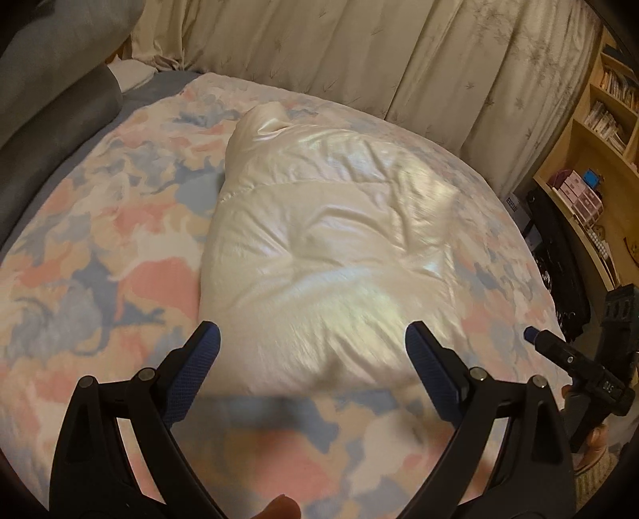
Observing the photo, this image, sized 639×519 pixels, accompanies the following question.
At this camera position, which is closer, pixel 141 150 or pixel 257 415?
pixel 257 415

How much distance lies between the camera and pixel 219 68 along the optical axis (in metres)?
1.110

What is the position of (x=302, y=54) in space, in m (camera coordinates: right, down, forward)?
(-0.076, -1.143, 1.057)

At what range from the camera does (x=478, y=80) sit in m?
0.943

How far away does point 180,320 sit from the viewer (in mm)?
267

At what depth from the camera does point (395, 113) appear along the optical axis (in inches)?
49.93

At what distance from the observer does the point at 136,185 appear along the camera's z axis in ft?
1.193

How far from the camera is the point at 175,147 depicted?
461 mm

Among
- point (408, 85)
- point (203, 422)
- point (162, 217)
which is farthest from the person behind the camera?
point (408, 85)

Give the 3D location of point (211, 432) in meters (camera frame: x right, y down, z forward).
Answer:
(-0.114, 0.196, 0.196)

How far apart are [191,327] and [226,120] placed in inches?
23.07

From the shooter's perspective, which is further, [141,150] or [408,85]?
[408,85]

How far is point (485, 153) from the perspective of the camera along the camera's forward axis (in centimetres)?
119.9

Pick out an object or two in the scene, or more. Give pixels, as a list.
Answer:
- bookshelf (599, 132)

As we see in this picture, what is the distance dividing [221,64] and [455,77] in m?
1.423

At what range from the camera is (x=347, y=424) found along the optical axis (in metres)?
0.246

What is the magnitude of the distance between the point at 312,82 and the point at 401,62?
55.0 cm

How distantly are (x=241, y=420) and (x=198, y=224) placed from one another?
0.979 feet
